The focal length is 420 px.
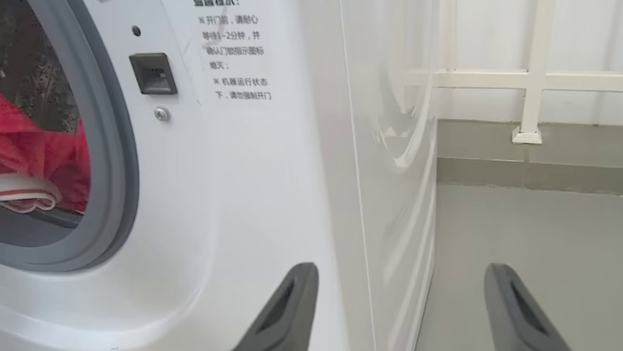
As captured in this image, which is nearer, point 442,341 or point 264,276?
point 264,276

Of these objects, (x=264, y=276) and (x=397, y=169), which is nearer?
(x=264, y=276)

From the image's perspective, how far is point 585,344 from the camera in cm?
52.4

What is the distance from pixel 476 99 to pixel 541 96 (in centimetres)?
16.7

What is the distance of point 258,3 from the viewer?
0.18 meters

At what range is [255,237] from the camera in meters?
0.25

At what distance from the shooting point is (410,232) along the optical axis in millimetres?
452

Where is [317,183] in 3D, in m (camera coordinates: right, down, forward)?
(0.003, 0.004, 0.215)

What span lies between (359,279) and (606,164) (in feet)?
2.67

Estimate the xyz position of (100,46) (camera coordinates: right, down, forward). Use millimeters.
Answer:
(-111, -68, 249)

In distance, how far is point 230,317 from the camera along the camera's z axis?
11.68 inches

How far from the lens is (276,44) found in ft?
0.61

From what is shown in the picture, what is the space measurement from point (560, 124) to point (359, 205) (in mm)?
954

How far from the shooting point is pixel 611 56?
33.31 inches

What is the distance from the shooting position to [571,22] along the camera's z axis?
85.2 cm

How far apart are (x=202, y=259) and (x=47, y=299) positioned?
215 millimetres

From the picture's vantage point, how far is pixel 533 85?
89.0cm

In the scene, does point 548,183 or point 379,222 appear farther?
point 548,183

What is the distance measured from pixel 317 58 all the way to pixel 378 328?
0.23 m

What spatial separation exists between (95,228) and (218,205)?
12.8cm

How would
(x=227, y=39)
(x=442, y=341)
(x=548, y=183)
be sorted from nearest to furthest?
(x=227, y=39)
(x=442, y=341)
(x=548, y=183)

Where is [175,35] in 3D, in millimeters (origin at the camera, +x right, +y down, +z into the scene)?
(-60, -62, 203)

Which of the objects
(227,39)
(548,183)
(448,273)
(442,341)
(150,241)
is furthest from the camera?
(548,183)
